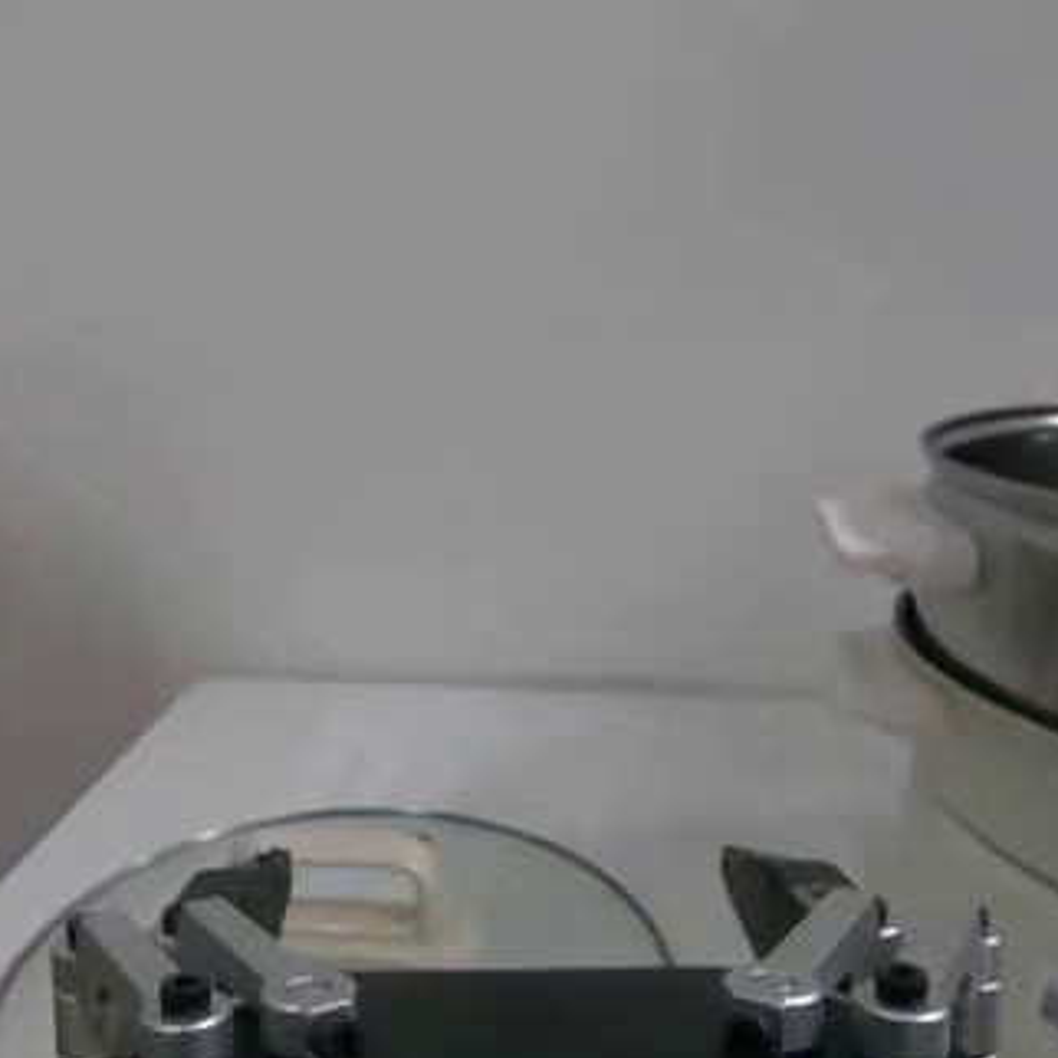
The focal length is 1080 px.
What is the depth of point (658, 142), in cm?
64.1
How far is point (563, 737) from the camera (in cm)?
68.5
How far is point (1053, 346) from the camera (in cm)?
64.7
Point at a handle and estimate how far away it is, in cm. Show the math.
Location: (892, 533)
Edge pixels: (829, 542), (974, 542)
Size in the image = 974 - 829 = 145 px
True size: about 4.7 cm
Depth = focal length * true size / size in the image = 1080 * 4.7 / 145 = 35.0 cm
